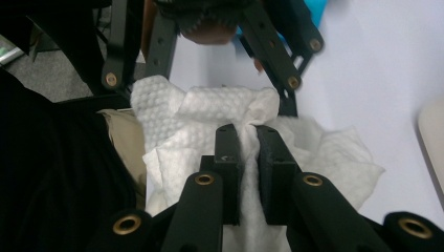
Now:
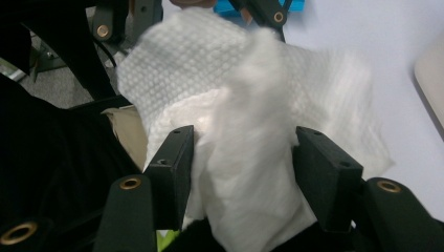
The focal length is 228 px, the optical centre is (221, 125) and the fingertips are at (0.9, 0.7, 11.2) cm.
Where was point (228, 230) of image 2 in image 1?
out of view
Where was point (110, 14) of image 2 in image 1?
[121, 63]
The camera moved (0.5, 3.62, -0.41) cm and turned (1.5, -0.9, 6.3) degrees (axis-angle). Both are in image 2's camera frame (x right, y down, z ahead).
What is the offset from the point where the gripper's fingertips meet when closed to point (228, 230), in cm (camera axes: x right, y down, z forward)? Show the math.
Match in image 1: out of view, so can't triangulate
Depth ≈ 8.6 cm
Right of the camera = (x - centre x) × depth / focal length = (228 - 221) × 8.6 / 228 = 0.3 cm
Down from the camera = (y - centre y) × depth / focal length = (230 - 125) × 8.6 / 228 = 4.0 cm
From the fingertips = (right, down, depth) - fingertips = (0.3, 4.0, 8.6) - (0.9, 0.7, 11.2) = (-0.6, 3.3, -2.6) cm
Between the fingers? no
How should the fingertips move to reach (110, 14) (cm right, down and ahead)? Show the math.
Match in image 1: (121, 63)
Lens distortion: small
Corrected for the turn = (121, 63) rotated by (-1.5, 0.9, -6.3) degrees = (120, 81)
Disparity in y = 81 - 14 = 67 px
Pixels from centre = 81 - 125 = -44 px
Depth = (focal length × move down - pixels from centre × move ahead) / disparity = (228 × 3.62 - (-44) × (-0.41)) / 67 = (825.36 - 18.04) / 67 = 807.32 / 67 = 12.0 cm
Right of the camera = (x - centre x) × depth / focal length = (110 - 221) × 12.0 / 228 = -5.8 cm
Down from the camera = (y - centre y) × depth / focal length = (14 - 125) × 12.0 / 228 = -5.8 cm
From the fingertips = (right, down, depth) - fingertips = (-5.8, -5.8, 12.0) - (0.9, 0.7, 11.2) = (-6.7, -6.5, 0.8) cm
Between the fingers? no
